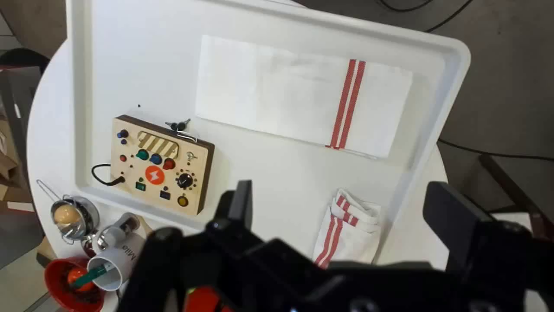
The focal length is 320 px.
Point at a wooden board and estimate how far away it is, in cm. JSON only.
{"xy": [166, 177], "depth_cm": 60.2}
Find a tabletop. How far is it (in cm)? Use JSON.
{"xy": [51, 104], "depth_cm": 65.1}
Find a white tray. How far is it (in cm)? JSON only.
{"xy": [259, 173], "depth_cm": 59.2}
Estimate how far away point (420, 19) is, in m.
1.11
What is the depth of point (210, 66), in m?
0.54
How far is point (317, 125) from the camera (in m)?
0.53
